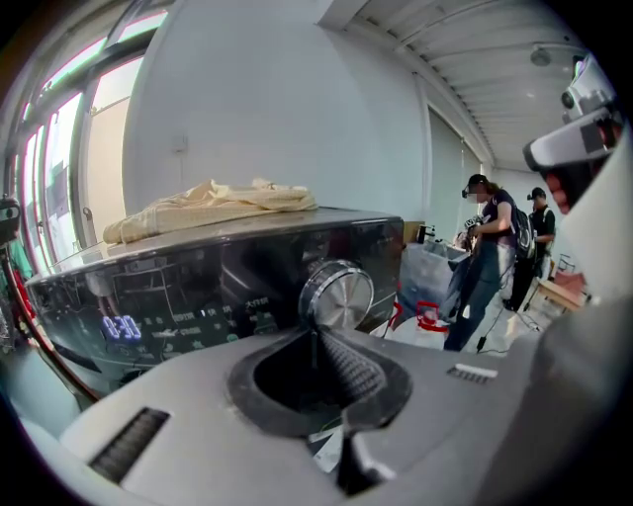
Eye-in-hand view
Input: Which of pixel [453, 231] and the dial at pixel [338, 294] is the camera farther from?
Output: pixel [453, 231]
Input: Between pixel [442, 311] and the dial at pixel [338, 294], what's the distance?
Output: 151.5 cm
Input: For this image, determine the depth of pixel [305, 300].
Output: 11.0 cm
